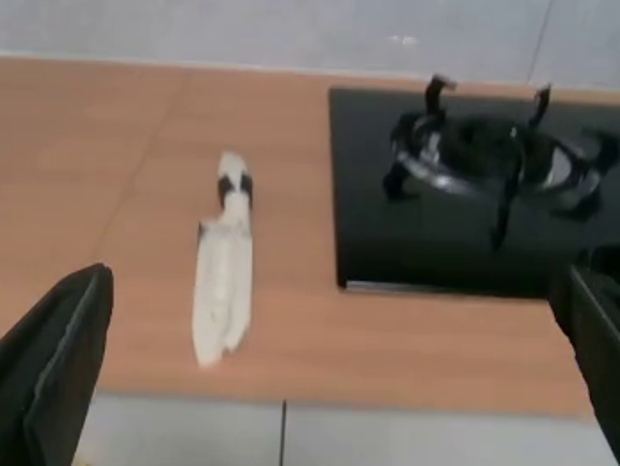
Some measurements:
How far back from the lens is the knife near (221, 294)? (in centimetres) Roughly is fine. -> approx. 39 centimetres
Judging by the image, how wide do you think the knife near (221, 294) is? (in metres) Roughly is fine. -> approx. 0.04 metres
